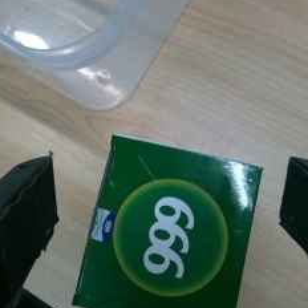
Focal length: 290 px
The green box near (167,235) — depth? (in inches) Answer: 5.4
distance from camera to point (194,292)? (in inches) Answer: 5.2
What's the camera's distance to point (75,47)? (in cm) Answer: 23.3
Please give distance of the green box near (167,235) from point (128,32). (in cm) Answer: 17.0
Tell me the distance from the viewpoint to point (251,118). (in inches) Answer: 8.7
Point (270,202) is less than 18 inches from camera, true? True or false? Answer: true
